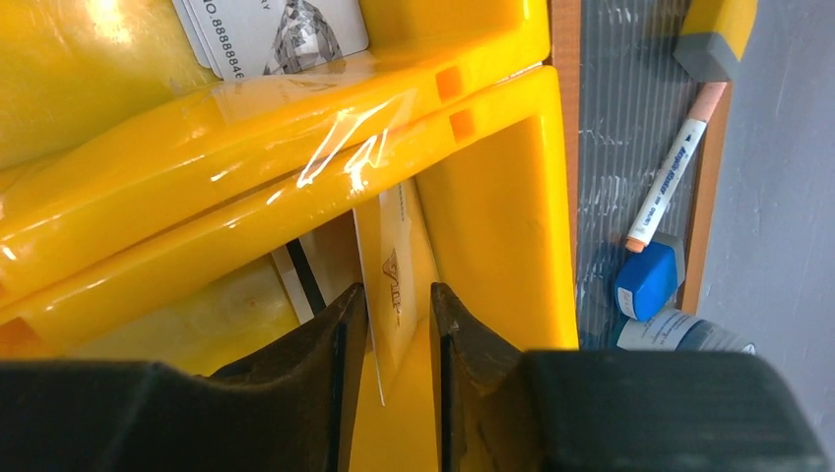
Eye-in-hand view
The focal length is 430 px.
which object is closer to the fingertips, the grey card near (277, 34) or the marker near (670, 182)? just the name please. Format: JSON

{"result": "grey card"}

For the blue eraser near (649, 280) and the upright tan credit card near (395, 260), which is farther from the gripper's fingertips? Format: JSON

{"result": "blue eraser"}

